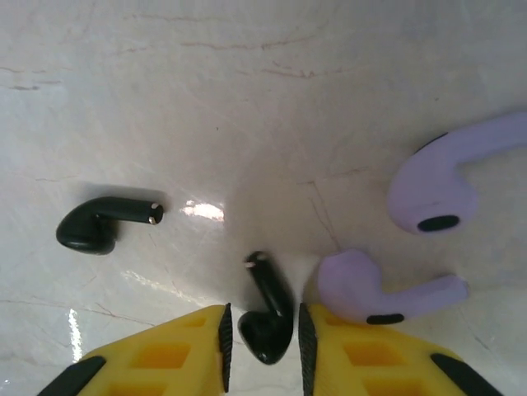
Input: Imagine the robot picked up the black earbud near <86, 231> and placed it at the lavender earbud near <431, 200>. Would it have moved the object closer to the camera or farther from the camera?
Options: closer | farther
Output: closer
Input: For a robot that picked up the black earbud near <86, 231>, which way would it carry it to reach the lavender earbud near <431, 200>, left or right in the frame?
Options: left | right
Output: right
